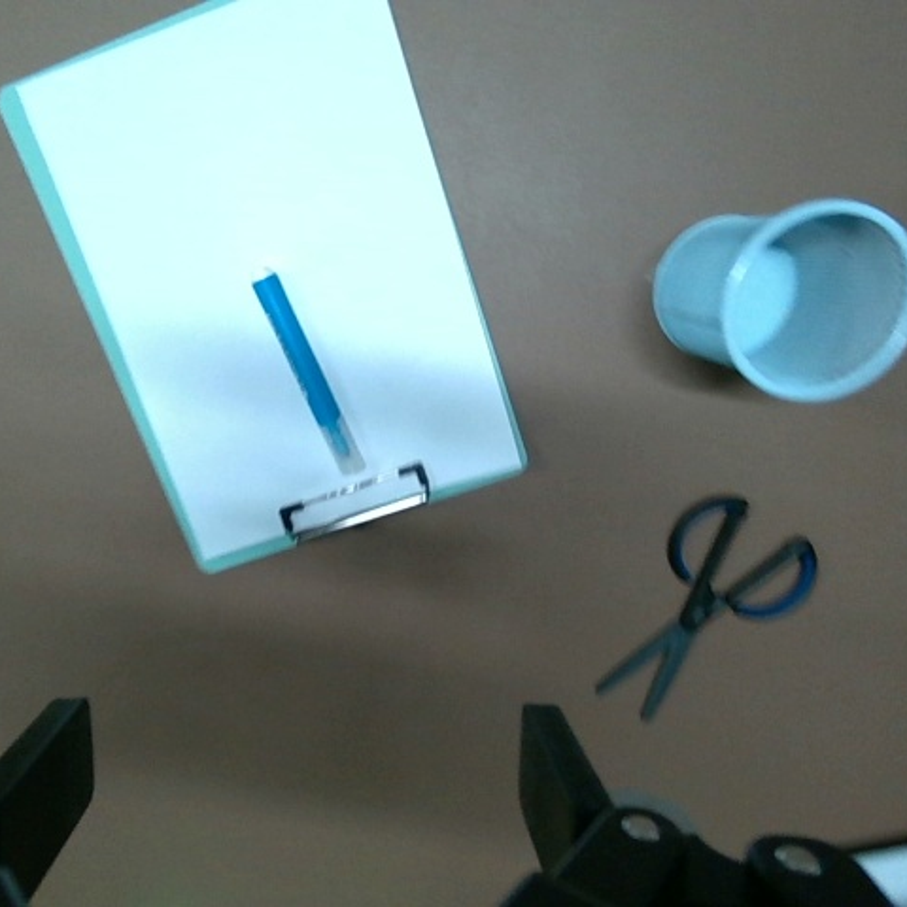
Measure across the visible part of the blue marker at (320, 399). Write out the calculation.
Physical size ~ 13.1 cm
Endpoints: (261, 272), (353, 470)
Apparent size = sqrt((353 - 261)**2 + (470 - 272)**2) = 218 px
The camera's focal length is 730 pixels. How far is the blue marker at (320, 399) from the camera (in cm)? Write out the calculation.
Depth = focal length * physical size / apparent size = 730 * 13.1 / 218 = 43.9 cm
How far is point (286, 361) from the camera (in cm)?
44.2
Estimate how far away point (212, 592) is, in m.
0.48
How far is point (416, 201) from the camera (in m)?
0.42
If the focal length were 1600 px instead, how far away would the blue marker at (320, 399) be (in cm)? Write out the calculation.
Depth = focal length * physical size / apparent size = 1600 * 13.1 / 218 = 96.1 cm
